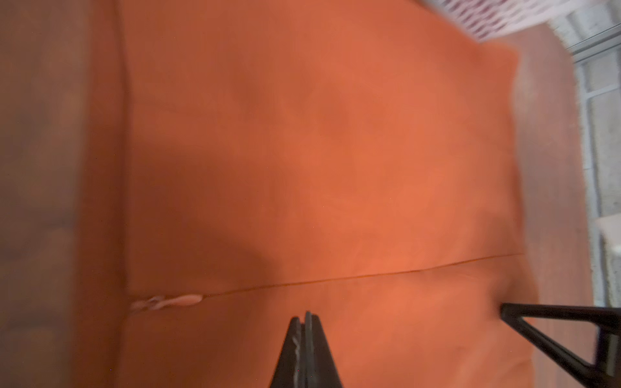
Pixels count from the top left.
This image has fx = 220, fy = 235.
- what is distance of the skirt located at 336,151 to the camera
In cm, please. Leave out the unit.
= 13.6
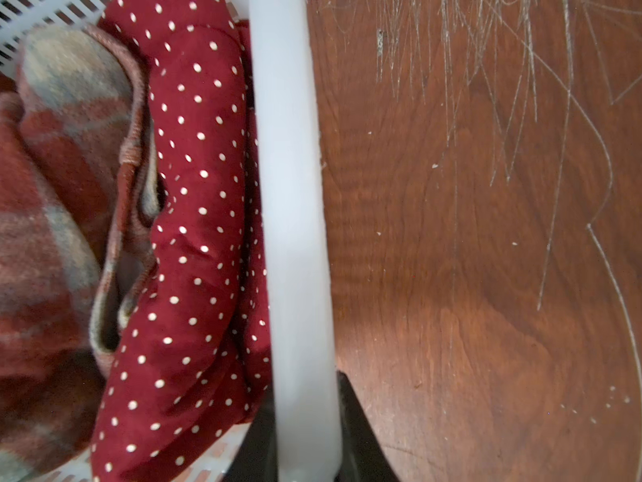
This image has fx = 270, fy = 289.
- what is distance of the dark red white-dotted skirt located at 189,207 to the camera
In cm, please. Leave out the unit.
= 14.1
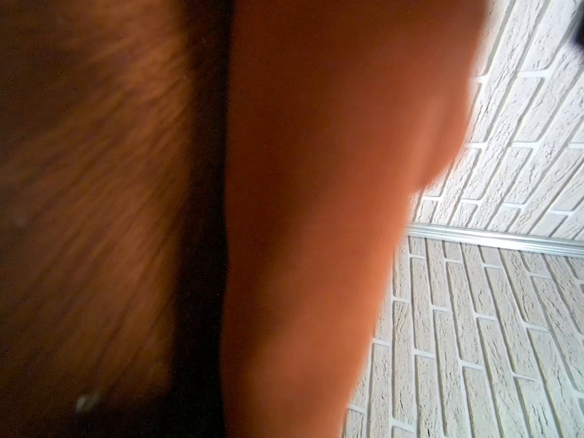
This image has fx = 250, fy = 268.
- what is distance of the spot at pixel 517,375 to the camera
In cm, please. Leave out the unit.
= 54.2
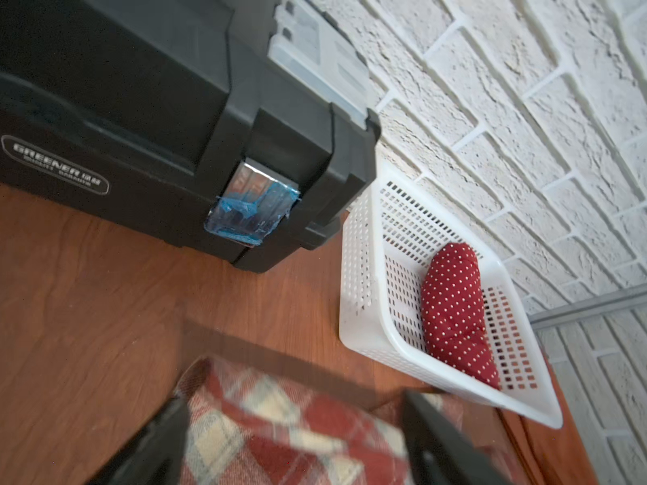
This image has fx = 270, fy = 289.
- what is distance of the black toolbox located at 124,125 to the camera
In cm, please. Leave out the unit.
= 14.5
